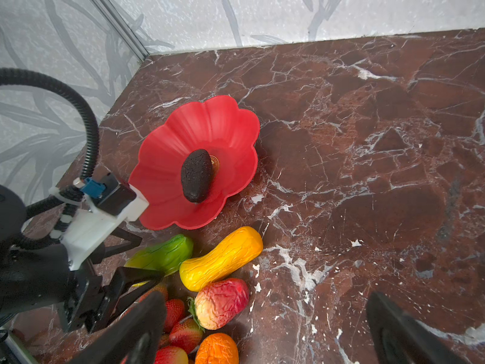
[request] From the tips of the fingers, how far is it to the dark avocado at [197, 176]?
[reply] 0.276 meters
